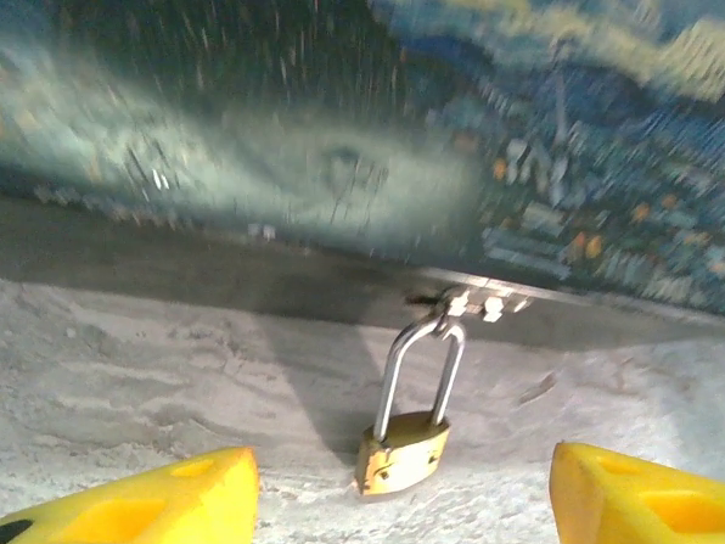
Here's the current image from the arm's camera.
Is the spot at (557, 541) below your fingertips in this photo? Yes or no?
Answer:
yes
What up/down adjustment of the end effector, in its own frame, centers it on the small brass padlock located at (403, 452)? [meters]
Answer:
0.039 meters down
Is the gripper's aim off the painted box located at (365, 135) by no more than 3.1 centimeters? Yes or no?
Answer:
no
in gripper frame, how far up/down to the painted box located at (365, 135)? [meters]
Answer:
0.059 meters up
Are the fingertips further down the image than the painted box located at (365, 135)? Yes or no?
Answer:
yes
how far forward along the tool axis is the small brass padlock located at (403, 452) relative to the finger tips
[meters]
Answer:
~0.046 meters
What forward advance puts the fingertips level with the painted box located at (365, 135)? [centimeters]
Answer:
~3.2 centimeters
